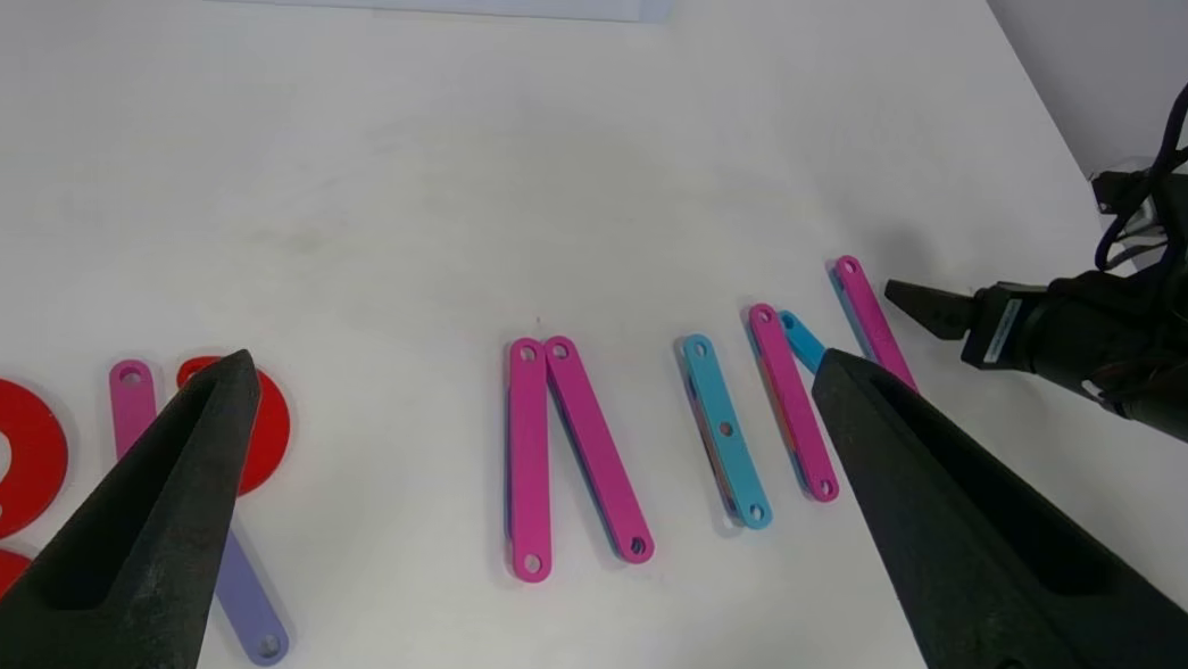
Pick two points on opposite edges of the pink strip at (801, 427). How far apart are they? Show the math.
True size ≈ 12.8 cm
Endpoints: (756, 305), (828, 501)
Size in pixels = √((828 − 756)² + (501 − 305)²) = 209 px
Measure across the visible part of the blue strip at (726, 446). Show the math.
True size ≈ 11.6 cm
Endpoints: (688, 337), (756, 528)
Size in pixels = √((756 − 688)² + (528 − 337)²) = 203 px
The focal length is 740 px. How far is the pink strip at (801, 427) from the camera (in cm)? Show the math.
Distance from the camera = focal length × true size ÷ size in pixels = 740 × 12.8 ÷ 209 = 45.3 cm
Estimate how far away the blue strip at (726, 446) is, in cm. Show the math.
Distance from the camera = focal length × true size ÷ size in pixels = 740 × 11.6 ÷ 203 = 42.3 cm
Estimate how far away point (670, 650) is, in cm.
37.7
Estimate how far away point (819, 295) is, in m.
0.497
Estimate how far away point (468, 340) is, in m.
0.400
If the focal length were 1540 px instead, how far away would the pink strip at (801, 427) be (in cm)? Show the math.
Distance from the camera = focal length × true size ÷ size in pixels = 1540 × 12.8 ÷ 209 = 94.3 cm
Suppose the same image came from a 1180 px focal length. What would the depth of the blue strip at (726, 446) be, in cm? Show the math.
Distance from the camera = focal length × true size ÷ size in pixels = 1180 × 11.6 ÷ 203 = 67.4 cm
